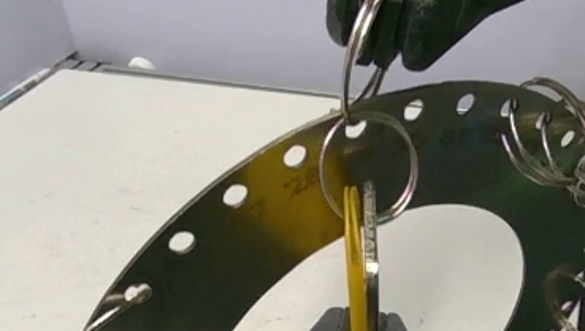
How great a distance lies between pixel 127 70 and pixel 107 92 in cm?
8.7

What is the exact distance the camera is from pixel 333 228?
4.96 inches

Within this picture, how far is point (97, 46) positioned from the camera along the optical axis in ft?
3.503

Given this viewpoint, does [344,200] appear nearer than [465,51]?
Yes

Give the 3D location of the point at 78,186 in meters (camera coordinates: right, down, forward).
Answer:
(-0.217, 0.024, 0.747)

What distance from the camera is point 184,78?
3.152 ft

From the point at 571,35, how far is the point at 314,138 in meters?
0.738

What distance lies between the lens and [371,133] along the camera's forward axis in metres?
0.119

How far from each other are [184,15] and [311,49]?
0.598 feet

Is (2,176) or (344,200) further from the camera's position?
(2,176)

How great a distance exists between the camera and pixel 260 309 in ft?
1.822

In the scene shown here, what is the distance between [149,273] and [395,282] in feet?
1.532

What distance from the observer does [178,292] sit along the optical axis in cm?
12.2

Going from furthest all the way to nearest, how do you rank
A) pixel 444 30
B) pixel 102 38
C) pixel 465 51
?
pixel 102 38 > pixel 465 51 > pixel 444 30

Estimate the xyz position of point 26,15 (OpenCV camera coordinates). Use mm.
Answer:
(-348, -196, 998)

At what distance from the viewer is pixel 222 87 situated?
0.908 metres

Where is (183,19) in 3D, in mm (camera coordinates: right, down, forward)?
(-141, -192, 976)

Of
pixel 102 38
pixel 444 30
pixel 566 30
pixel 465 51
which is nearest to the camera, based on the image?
pixel 444 30

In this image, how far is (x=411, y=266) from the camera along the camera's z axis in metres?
0.579

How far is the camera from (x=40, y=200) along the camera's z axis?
28.76 inches

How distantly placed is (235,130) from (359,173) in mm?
697
